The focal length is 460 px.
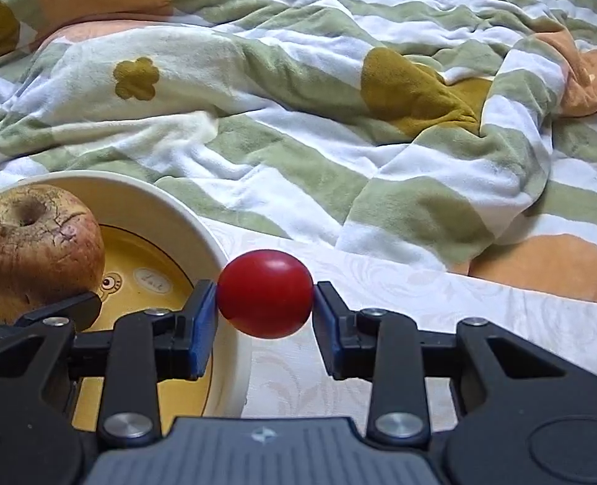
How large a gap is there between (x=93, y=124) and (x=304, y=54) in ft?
0.95

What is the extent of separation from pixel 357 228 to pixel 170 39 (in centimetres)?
36.8

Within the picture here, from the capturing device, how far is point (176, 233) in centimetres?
22.4

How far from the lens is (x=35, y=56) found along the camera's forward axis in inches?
23.44

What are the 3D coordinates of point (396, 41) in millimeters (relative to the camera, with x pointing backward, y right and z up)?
(-653, 157, 304)

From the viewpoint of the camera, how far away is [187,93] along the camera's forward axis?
55.1 cm

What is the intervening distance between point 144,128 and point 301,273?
47.1 centimetres

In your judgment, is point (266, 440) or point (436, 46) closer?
point (266, 440)

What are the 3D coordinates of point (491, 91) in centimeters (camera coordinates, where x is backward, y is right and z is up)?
(-53.5, 25.2, 18.5)

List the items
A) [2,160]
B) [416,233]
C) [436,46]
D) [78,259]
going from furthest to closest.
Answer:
1. [436,46]
2. [2,160]
3. [416,233]
4. [78,259]

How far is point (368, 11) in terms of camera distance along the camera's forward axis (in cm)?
71.0

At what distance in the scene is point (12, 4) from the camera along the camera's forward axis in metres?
0.59

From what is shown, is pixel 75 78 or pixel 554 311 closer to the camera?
pixel 554 311

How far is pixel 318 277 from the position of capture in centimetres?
25.0

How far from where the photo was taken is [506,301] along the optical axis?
248mm

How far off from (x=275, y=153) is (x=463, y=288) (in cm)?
31.9

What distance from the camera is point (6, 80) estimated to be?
60.3 centimetres

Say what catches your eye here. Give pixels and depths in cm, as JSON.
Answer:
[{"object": "small red tomato", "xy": [265, 294], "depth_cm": 12.7}]
